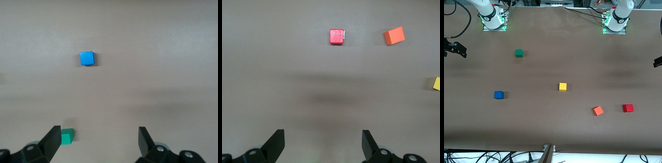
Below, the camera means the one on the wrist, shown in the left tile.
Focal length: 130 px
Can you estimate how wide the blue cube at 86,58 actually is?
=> 5.2 centimeters
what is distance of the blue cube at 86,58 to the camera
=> 50.7 centimeters
